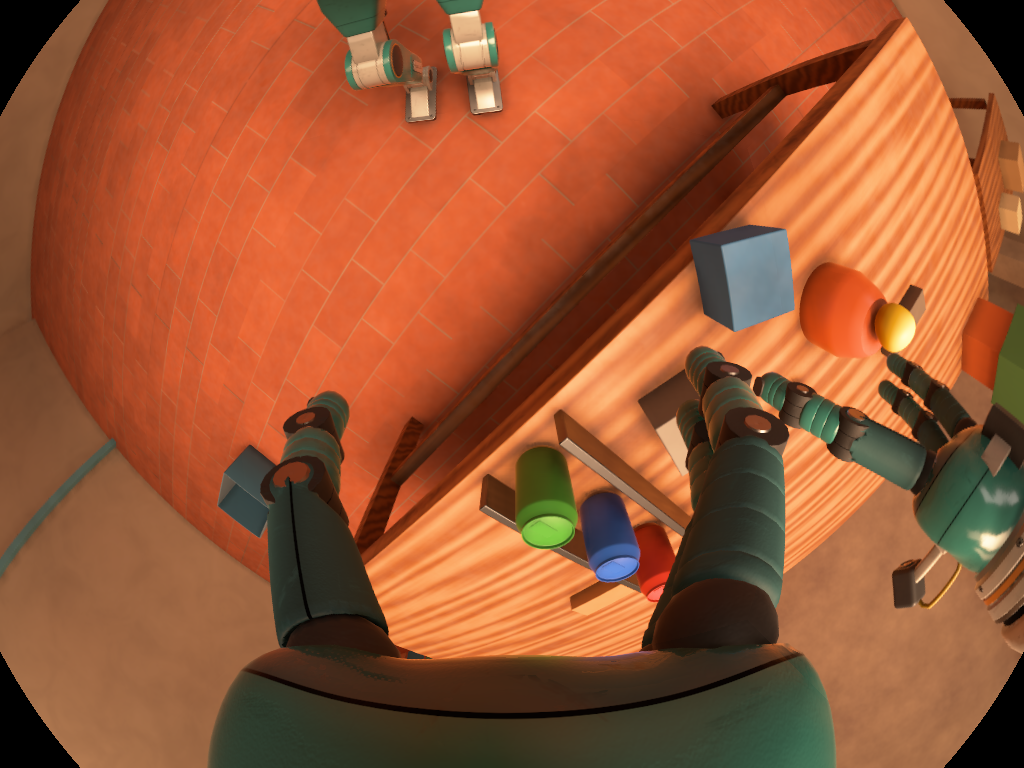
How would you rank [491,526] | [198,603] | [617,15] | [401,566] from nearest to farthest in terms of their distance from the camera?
[491,526] < [401,566] < [617,15] < [198,603]

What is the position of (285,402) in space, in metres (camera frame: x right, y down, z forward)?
(-0.980, 0.080, 1.286)

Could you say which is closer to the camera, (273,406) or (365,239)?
(365,239)

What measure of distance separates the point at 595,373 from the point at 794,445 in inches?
14.13

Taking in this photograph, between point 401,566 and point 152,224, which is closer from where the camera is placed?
point 401,566

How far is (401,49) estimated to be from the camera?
0.463 m

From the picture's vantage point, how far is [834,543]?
4.495 ft

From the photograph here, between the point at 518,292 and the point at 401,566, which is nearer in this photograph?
the point at 401,566

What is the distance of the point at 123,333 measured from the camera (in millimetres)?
1105

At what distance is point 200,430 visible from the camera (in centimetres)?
137.5

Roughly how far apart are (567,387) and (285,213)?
1.212 meters

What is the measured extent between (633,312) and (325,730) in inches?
14.16

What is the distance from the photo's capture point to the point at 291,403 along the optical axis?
1.288m

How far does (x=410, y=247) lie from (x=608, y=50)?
37.36 inches

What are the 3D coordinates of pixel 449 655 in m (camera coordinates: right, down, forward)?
(-0.160, 0.697, 0.694)

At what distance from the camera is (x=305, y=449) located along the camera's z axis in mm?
88

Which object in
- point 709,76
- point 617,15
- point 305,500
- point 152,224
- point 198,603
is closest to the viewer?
point 305,500

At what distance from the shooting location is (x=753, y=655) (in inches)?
0.92

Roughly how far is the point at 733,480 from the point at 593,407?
31.6cm

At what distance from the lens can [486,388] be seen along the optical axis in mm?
855

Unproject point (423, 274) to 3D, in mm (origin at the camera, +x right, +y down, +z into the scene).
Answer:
(-288, -356, 1071)

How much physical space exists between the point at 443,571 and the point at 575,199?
3.406ft

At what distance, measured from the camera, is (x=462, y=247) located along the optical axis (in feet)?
3.394
